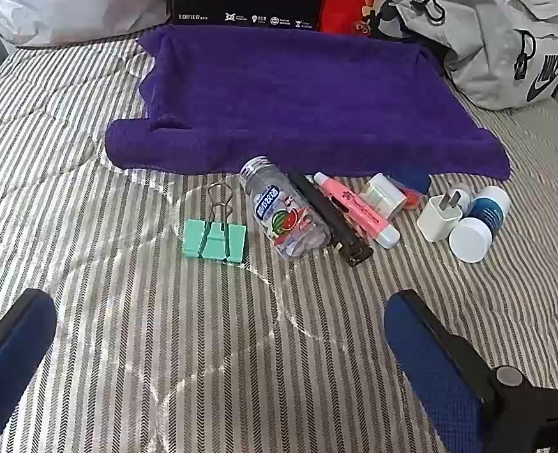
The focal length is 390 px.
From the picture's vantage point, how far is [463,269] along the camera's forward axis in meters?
0.300

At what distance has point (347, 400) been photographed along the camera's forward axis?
0.224 meters

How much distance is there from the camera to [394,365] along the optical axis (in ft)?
0.795

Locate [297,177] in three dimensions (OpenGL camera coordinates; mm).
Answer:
(14, 37, -301)

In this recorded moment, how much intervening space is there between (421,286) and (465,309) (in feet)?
0.136

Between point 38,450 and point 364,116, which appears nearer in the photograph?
point 38,450

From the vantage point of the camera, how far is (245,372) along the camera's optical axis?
0.226m

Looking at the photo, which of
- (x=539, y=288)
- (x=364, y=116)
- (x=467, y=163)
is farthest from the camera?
(x=364, y=116)

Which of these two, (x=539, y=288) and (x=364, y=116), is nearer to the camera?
(x=539, y=288)

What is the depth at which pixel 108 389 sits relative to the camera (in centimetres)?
20.3

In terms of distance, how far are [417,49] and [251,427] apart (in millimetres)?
467

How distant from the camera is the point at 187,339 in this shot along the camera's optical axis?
0.763 ft

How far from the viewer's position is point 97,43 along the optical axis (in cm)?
44.3

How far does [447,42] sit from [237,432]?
46.4 cm

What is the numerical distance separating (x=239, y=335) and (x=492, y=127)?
16.30 inches

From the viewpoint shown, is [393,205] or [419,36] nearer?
[393,205]

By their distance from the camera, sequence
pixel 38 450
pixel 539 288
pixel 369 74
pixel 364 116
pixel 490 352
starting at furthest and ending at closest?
pixel 369 74, pixel 364 116, pixel 539 288, pixel 490 352, pixel 38 450

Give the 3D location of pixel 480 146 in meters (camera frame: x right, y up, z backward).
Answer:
(0.203, 0.072, -0.348)

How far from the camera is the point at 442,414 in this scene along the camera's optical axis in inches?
3.14

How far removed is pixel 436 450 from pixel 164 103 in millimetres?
353

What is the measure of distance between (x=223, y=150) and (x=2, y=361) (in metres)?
0.261

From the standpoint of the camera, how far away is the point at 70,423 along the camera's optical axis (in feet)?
0.604

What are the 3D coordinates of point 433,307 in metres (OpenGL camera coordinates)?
(0.115, -0.062, -0.272)
